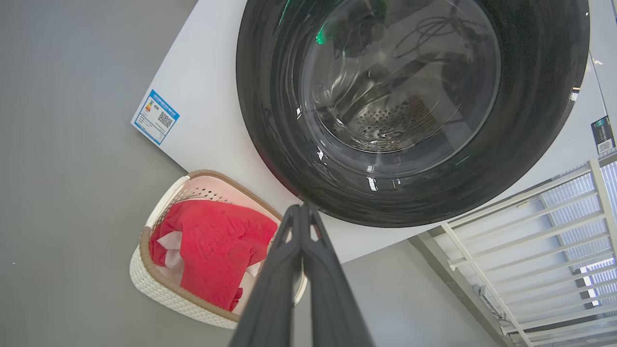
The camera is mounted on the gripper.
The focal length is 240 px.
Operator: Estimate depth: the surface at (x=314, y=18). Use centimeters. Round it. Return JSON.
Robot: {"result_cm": 32}
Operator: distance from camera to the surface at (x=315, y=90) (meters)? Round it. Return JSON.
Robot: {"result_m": 0.39}
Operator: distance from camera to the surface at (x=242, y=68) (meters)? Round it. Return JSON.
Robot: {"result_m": 0.34}
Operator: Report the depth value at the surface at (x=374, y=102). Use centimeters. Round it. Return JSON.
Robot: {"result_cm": 39}
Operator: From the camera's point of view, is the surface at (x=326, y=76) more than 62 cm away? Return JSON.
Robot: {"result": false}
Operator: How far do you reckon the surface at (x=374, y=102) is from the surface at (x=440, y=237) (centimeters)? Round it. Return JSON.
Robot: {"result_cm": 154}
